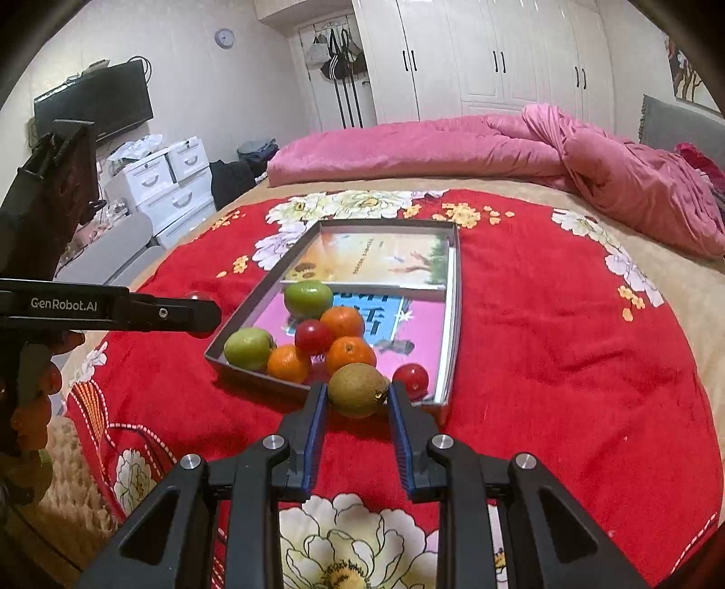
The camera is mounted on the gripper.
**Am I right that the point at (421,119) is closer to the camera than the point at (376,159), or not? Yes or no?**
No

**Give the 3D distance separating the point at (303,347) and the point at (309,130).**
Roughly 358 cm

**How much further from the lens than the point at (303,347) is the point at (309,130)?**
Roughly 264 cm

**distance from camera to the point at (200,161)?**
Roughly 125 cm

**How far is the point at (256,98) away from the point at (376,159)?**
Roughly 234 cm

